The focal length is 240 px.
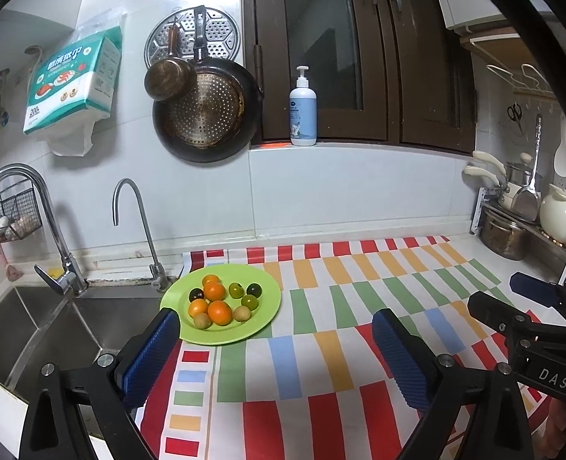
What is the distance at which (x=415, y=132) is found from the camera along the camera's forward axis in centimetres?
58.2

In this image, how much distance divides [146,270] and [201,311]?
0.277 meters

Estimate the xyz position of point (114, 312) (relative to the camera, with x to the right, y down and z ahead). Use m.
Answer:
(-0.367, 0.175, 0.405)

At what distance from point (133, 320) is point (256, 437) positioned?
0.342 meters

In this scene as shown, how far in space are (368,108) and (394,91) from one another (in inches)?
4.16

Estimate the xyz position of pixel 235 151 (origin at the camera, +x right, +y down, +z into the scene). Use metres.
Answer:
(-0.099, -0.165, 0.478)

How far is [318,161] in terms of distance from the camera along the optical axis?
521mm

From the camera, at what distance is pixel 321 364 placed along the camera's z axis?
0.950 feet

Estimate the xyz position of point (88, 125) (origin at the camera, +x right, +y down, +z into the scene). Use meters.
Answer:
(-0.408, -0.230, 0.346)

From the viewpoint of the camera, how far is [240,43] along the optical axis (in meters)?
0.393

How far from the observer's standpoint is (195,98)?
0.390m

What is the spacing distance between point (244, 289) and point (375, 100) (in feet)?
1.875

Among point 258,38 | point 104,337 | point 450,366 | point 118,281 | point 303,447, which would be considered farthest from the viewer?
point 118,281

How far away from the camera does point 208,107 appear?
0.403m

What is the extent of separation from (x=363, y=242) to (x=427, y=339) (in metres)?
0.321

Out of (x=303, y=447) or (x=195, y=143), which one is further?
(x=195, y=143)

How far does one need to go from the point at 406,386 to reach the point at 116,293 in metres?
0.601

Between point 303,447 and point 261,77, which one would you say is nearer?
point 303,447

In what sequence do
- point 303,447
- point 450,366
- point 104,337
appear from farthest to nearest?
point 104,337 → point 303,447 → point 450,366

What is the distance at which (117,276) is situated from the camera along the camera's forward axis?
0.505 m

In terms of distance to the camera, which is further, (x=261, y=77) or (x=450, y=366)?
(x=261, y=77)

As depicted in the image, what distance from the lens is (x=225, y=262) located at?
0.550m

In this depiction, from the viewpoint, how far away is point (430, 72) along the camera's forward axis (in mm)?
509
